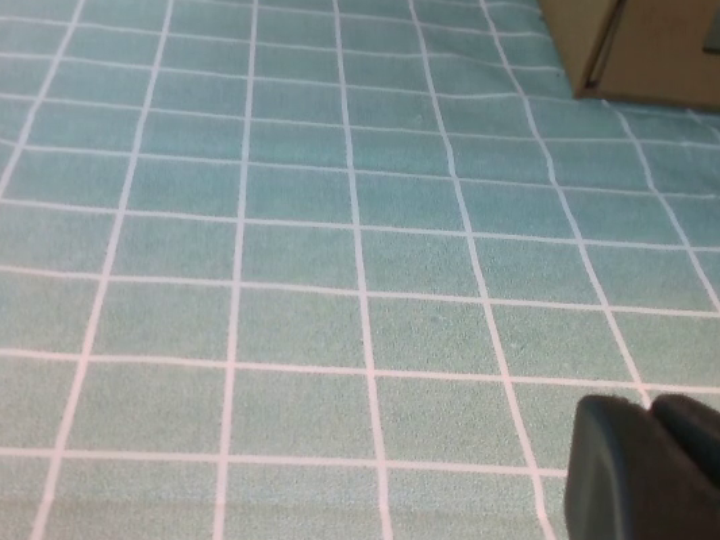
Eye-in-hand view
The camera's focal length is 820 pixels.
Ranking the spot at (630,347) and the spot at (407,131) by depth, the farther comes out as the spot at (407,131).
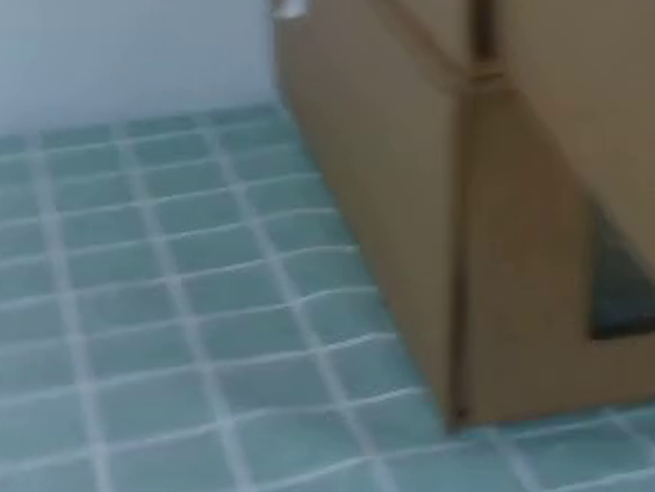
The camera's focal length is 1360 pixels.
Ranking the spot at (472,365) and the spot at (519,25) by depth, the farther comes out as the spot at (472,365).
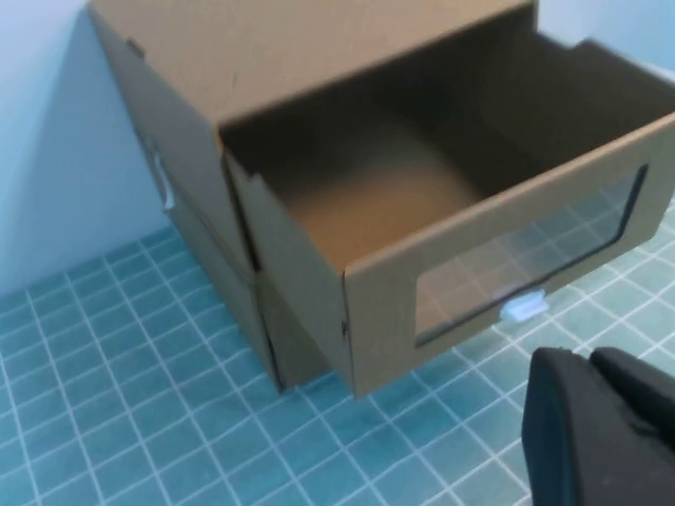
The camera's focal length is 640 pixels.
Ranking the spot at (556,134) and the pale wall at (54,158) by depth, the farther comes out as the pale wall at (54,158).
